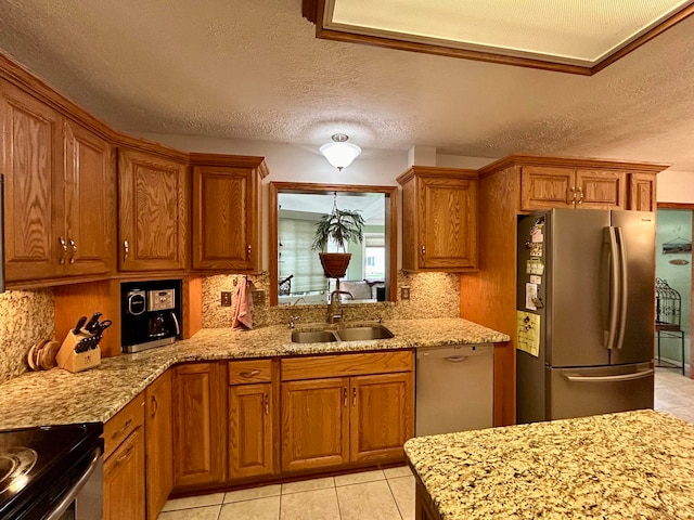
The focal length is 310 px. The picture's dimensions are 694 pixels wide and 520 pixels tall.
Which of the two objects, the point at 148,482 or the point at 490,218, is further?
the point at 490,218

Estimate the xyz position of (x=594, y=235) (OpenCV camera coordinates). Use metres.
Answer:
(1.63, -0.16, 2.04)

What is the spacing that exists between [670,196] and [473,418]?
3.59m

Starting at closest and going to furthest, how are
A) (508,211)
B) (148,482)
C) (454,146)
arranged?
(148,482) < (508,211) < (454,146)

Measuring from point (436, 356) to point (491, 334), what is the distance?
48 cm

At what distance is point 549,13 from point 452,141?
159 centimetres

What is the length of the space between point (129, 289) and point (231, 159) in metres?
1.08

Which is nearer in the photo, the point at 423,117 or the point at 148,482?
the point at 148,482

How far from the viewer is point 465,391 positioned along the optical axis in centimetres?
225

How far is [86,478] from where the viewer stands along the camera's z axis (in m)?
1.03

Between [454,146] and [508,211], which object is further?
[454,146]

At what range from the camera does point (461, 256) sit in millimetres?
2619

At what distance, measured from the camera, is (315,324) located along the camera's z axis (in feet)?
8.77

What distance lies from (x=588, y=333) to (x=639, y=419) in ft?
3.58

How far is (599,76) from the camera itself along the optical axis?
165cm

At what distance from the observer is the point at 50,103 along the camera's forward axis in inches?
52.3

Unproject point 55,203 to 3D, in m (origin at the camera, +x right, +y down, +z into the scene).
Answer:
(-1.28, -0.25, 1.37)

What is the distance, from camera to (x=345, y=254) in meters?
2.65

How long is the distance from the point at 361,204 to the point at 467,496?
14.6 feet

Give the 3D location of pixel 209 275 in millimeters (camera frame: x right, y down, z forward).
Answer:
(-1047, 120, 2363)

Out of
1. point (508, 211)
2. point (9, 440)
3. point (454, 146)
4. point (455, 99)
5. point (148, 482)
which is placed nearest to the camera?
point (9, 440)

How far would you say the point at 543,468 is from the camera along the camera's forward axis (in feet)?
2.70

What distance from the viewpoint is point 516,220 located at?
223cm
